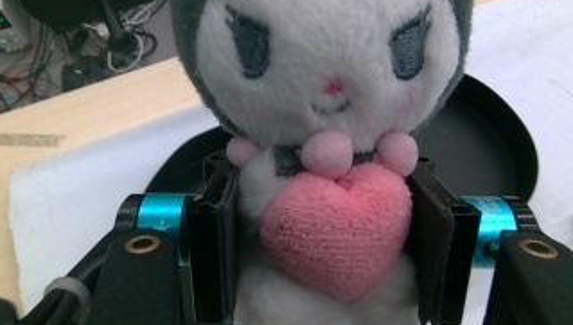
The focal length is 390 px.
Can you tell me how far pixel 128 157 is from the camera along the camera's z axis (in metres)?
0.310

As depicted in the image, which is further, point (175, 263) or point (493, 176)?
point (493, 176)

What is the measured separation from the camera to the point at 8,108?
1.117 metres

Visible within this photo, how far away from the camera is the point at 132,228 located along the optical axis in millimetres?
79

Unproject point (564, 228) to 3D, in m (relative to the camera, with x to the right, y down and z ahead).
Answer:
(0.201, 0.048, 0.284)

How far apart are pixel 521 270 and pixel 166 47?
133.6 centimetres

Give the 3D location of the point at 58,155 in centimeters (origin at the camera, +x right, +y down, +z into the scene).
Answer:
(-18.6, -0.6, 31.1)

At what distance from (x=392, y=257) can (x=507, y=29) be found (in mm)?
398

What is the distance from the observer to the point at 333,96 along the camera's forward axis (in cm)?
5.8

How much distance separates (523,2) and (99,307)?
48.6 cm

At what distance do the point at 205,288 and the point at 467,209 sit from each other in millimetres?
52

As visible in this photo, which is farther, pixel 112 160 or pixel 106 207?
pixel 112 160

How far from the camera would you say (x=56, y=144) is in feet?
1.110

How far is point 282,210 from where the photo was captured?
0.228ft

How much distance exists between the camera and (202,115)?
0.334 m

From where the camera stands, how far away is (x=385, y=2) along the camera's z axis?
52 mm

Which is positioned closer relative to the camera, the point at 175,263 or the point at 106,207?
the point at 175,263

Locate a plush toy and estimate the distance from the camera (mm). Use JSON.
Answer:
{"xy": [327, 114], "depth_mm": 60}
